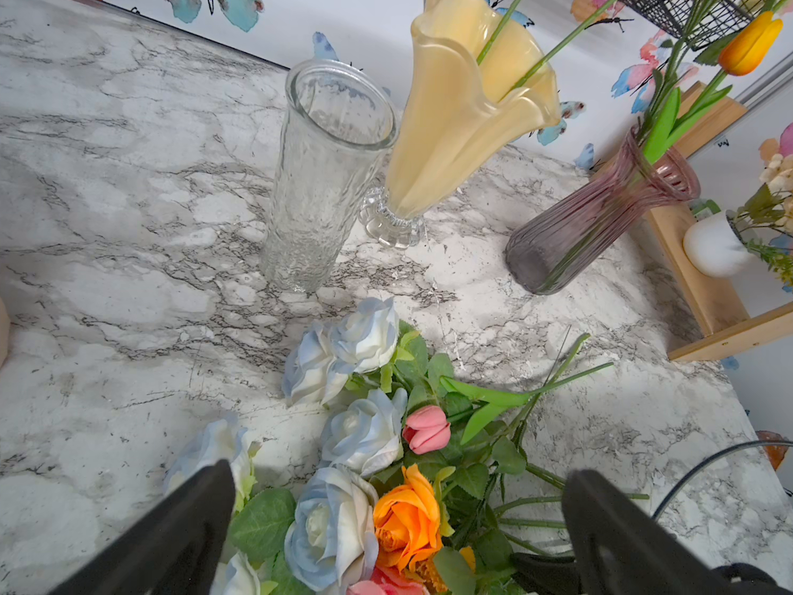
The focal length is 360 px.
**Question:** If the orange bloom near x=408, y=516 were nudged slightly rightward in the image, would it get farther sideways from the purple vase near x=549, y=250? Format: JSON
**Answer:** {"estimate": "no"}

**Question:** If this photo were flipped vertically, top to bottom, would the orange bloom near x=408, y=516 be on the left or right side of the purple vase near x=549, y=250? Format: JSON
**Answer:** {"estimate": "left"}

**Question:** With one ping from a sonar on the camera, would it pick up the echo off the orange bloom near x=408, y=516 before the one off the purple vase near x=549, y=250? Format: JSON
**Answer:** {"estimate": "yes"}

